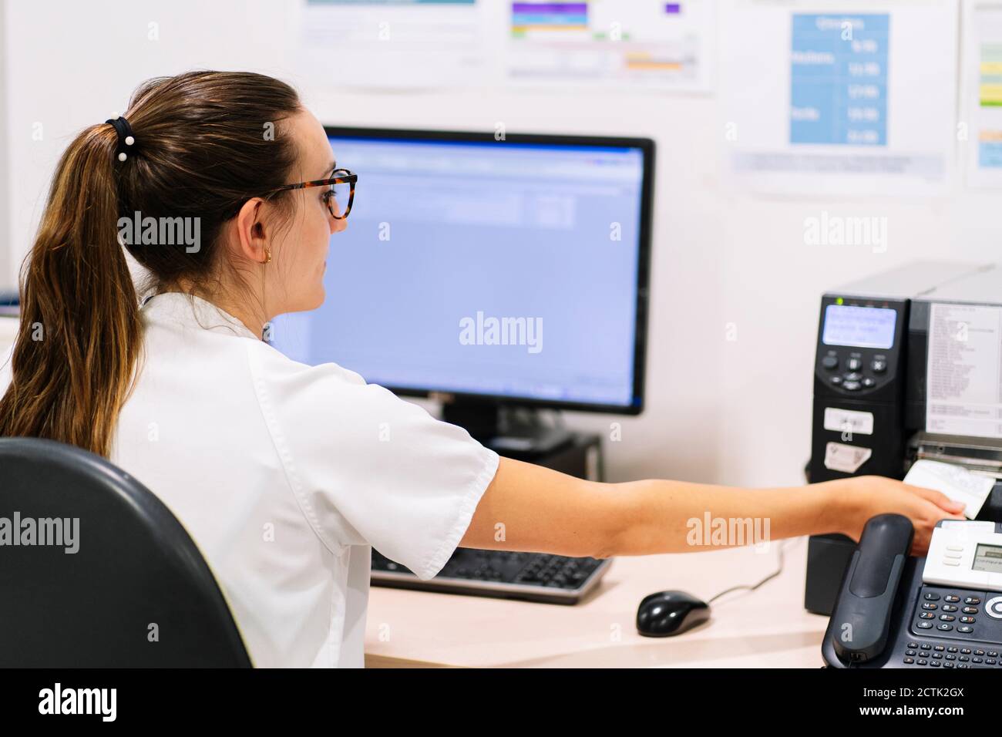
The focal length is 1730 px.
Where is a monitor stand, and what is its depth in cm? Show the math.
Position in the image: (506, 427)
Edges: (442, 409), (568, 442)
Apparent span = sqrt((568 - 442)^2 + (442 - 409)^2) = 130 px
Physical span ≈ 18.5 cm
Depth = focal length * physical span / apparent span = 1730 * 18.5 / 130 = 246.2 cm
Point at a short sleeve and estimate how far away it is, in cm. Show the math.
Position in the image: (371, 461)
Edges: (249, 357), (463, 533)
Apparent span = sqrt((463 - 249)^2 + (533 - 357)^2) = 277 px
Physical span ≈ 27.5 cm
Depth = focal length * physical span / apparent span = 1730 * 27.5 / 277 = 171.8 cm
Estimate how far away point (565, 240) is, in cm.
232.0
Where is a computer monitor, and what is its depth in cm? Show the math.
Position in the image: (487, 269)
Edges: (274, 323), (647, 266)
Apparent span = sqrt((647 - 274)^2 + (323 - 266)^2) = 377 px
Physical span ≈ 51.3 cm
Depth = focal length * physical span / apparent span = 1730 * 51.3 / 377 = 235.4 cm
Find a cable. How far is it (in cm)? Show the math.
Position in the image: (761, 582)
Edges: (707, 603), (785, 556)
Apparent span = sqrt((785 - 707)^2 + (603 - 556)^2) = 91 px
Physical span ≈ 11.2 cm
Depth = focal length * physical span / apparent span = 1730 * 11.2 / 91 = 212.9 cm
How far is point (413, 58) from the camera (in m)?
2.48
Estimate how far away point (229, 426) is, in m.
1.68
